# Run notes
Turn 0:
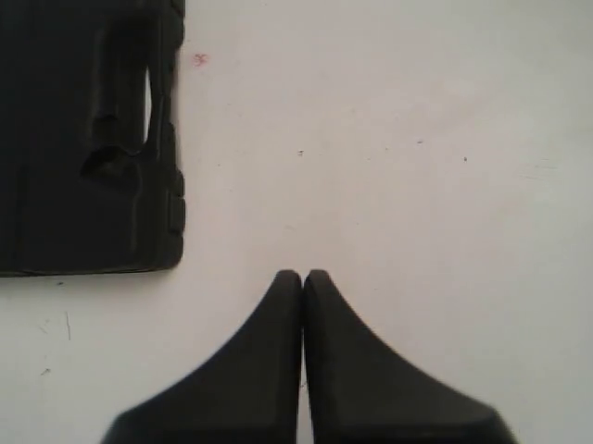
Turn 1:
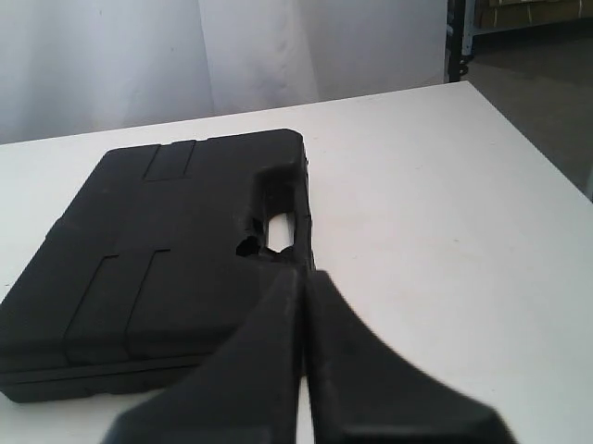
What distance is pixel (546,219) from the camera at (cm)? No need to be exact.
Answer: ~40 cm
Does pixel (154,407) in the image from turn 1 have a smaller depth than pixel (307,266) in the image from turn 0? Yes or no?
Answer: yes
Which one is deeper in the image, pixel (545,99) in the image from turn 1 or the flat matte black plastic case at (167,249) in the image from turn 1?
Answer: pixel (545,99) in the image from turn 1
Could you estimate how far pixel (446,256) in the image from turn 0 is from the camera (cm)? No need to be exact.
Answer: ~30 cm
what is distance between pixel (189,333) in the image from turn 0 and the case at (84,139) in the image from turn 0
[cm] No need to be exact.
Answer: ~17 cm
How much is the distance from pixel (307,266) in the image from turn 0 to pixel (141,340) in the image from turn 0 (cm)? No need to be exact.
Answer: ~15 cm
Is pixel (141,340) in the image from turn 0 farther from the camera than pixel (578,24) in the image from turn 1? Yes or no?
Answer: no
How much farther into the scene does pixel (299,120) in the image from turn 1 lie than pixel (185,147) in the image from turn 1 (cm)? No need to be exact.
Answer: ~15 cm
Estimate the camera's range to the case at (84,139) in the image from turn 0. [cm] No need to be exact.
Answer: ~35 cm
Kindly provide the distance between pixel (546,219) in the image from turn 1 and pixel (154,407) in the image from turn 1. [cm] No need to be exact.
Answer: ~42 cm
